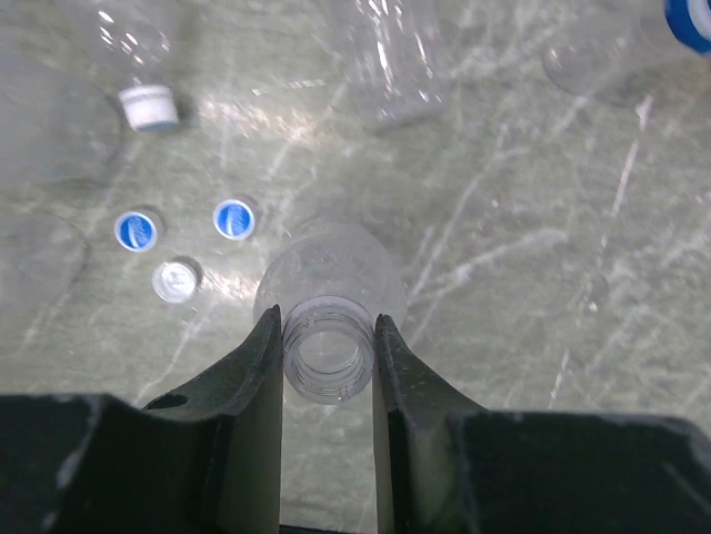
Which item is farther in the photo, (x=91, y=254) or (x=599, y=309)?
(x=599, y=309)

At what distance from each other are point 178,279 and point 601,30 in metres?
0.369

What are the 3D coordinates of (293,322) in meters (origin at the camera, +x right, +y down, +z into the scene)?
(-0.019, 0.016, 0.135)

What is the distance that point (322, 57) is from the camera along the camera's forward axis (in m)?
0.310

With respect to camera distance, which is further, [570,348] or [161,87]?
[570,348]

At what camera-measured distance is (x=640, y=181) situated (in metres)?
0.347

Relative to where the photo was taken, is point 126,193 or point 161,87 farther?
point 126,193

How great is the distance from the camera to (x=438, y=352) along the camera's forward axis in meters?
0.368

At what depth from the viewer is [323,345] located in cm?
14.2

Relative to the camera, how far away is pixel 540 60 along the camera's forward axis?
0.321 metres

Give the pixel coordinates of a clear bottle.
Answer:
(329,354)

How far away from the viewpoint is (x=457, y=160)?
1.093 feet

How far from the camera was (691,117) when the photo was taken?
338mm

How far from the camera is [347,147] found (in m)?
0.325

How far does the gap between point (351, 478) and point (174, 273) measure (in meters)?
0.237

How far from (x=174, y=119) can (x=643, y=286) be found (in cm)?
39.1

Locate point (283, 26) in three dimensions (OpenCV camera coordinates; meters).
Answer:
(-0.049, -0.171, 0.303)

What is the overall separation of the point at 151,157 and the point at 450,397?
0.308m
